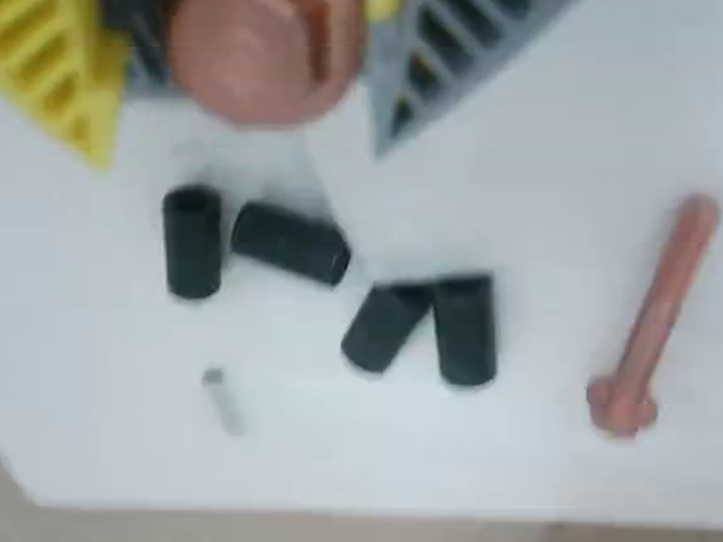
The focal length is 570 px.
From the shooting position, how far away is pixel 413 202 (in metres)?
0.146

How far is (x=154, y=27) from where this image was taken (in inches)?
2.76

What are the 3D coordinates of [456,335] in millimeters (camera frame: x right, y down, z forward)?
(26, 18, 159)

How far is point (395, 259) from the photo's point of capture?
0.156 metres

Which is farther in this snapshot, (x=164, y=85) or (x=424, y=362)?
(x=424, y=362)

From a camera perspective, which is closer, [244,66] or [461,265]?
[244,66]

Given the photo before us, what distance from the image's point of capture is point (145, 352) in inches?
7.51

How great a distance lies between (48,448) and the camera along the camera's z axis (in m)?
0.219

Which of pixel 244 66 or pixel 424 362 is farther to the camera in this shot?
pixel 424 362

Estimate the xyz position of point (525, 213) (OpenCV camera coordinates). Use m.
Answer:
(0.041, -0.014, 0.145)

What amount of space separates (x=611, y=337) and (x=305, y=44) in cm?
13.3

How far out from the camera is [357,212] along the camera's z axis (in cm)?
14.9

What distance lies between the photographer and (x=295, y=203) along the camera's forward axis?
0.512 ft

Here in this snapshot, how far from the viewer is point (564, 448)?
0.195 m

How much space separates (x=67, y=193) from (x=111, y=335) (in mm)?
52

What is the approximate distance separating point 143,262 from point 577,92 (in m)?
0.127

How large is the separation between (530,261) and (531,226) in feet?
0.037
